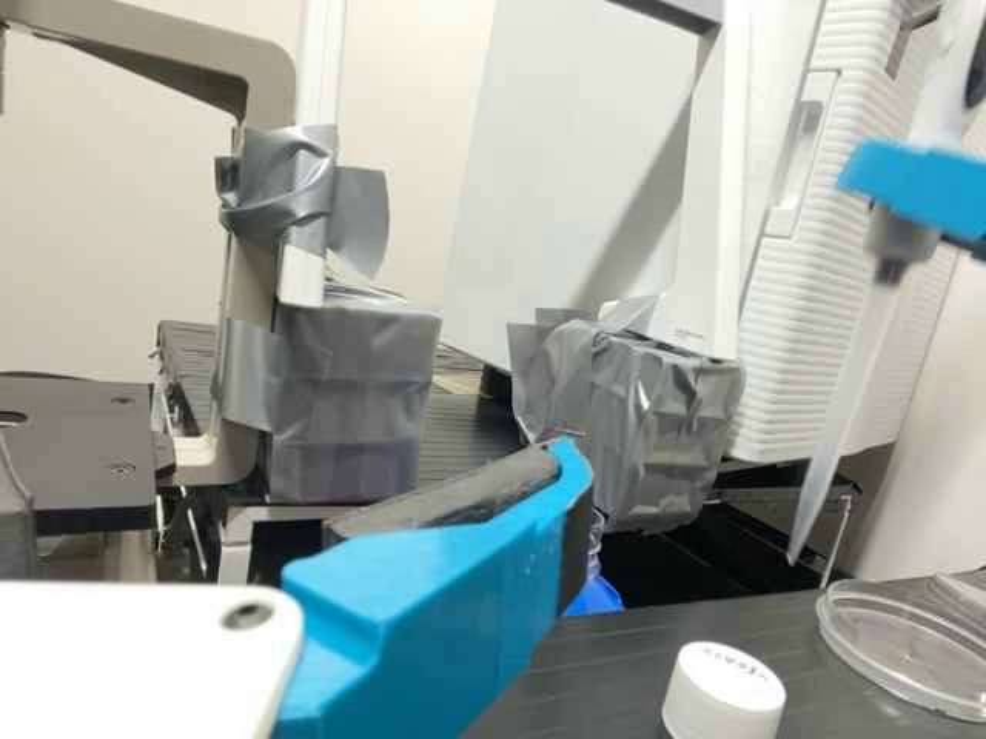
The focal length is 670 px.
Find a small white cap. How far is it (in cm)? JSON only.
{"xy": [724, 690], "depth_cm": 23.9}
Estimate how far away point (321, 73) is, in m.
0.33
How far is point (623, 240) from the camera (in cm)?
54.8
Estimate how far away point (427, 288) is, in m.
1.21
